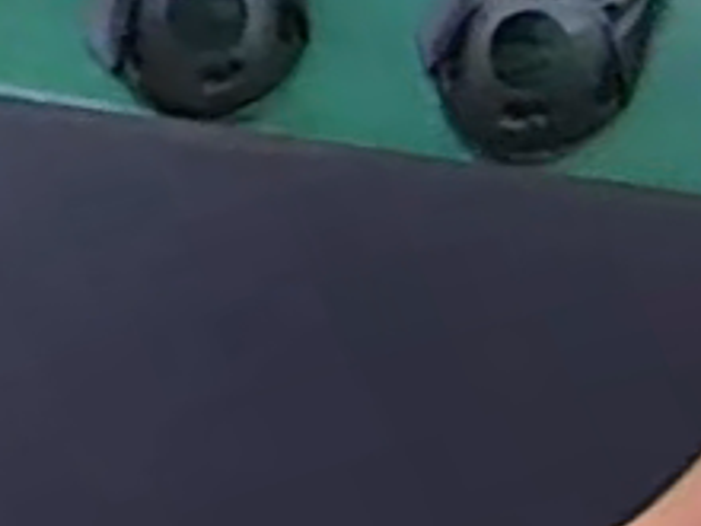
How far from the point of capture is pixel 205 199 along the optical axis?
618 mm

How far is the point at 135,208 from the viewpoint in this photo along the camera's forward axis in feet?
2.02

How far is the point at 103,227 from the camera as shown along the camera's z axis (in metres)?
0.62

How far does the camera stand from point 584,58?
0.60 meters

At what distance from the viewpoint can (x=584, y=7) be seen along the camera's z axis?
1.976 feet

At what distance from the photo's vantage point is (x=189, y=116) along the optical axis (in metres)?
0.63

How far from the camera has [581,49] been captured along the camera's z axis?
1.981 ft

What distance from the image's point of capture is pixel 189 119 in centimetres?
62.4

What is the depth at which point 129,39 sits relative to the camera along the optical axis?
0.63 metres
